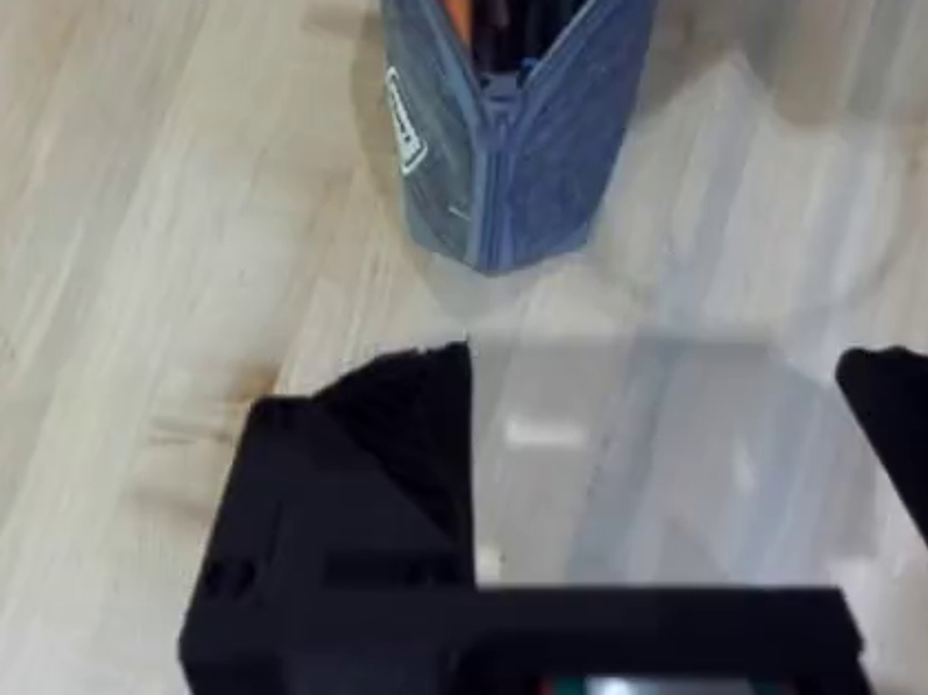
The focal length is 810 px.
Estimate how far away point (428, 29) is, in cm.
25.8
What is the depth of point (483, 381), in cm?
33.4
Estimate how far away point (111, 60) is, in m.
0.369
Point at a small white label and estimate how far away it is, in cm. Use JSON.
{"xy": [408, 140], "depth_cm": 30.8}
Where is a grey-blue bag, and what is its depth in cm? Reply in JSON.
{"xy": [508, 149], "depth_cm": 26.6}
